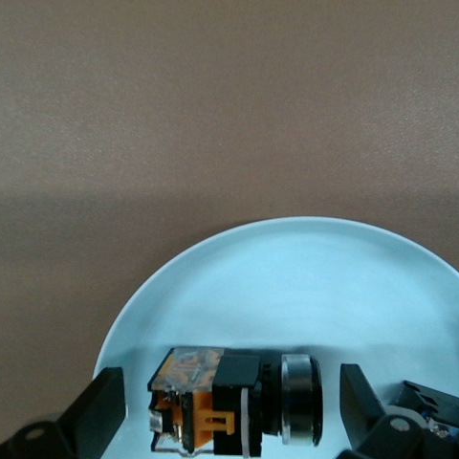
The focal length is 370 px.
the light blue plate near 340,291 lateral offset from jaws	4.8 cm right
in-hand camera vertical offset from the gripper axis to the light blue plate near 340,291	3.6 cm up
